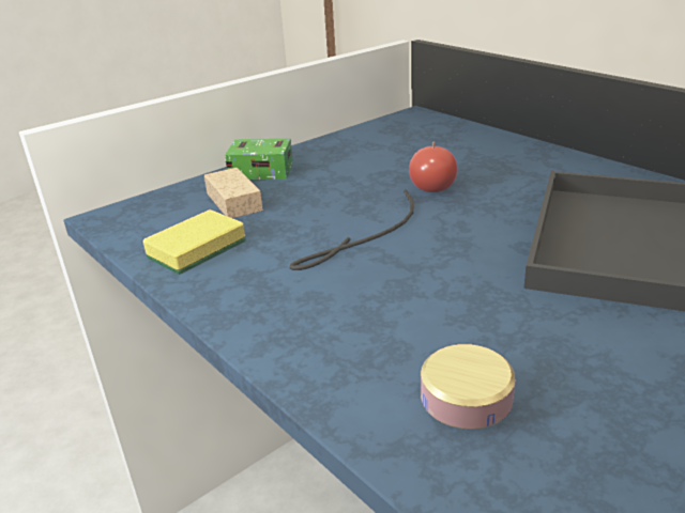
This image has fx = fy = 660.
**Question:** Depth reading at the spot at x=413, y=355?
[1] 1306mm
[2] 674mm
**Answer:** 2

**Question:** Out of the tray @ x=643, y=244 and the box @ x=260, y=157, which is closer in?
[1] the tray
[2] the box
**Answer:** 1

**Question:** how far away is the spot at x=639, y=302 from the camera in this shot
[1] 725mm
[2] 352mm
[3] 1492mm
**Answer:** 1

**Question:** Which is nearer to the camera, would you say: the spot at x=659, y=171 or the spot at x=625, y=395?
[1] the spot at x=659, y=171
[2] the spot at x=625, y=395
**Answer:** 2

**Question:** Looking at this photo, what's the depth of the spot at x=498, y=347?
[1] 1378mm
[2] 965mm
[3] 676mm
**Answer:** 3

**Question:** Please tell me the depth of the spot at x=472, y=425 as seen from the camera.
[1] 572mm
[2] 234mm
[3] 895mm
[4] 365mm
**Answer:** 1

**Question:** How far apart are the spot at x=171, y=251 and the tray @ x=643, y=244 in real space, point to point?
[1] 1193mm
[2] 605mm
**Answer:** 2

